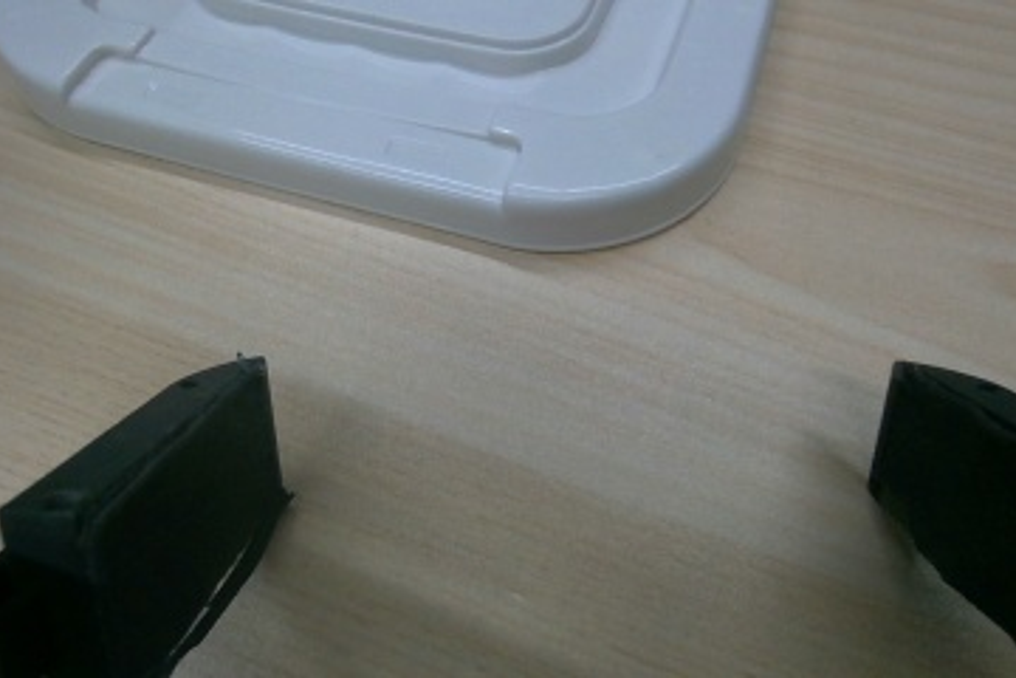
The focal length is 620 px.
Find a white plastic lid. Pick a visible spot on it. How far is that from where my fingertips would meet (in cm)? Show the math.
Where the fingertips would meet: at (566, 374), depth: about 11.2 cm
White plastic lid: at (526, 122), depth: about 11.6 cm
Ahead = object depth - fingertip depth = 11.6 - 11.2 = 0.4 cm
Right of the fingertips: about -0.7 cm
Down from the fingertips: about -4.7 cm
Total distance = sqrt(ahead^2 + right^2 + down^2) = sqrt(0.4^2 + (-0.7)^2 + (-4.7)^2) = 4.8 cm
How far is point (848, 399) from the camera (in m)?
0.103
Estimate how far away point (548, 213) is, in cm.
10.9
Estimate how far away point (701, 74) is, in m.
0.122
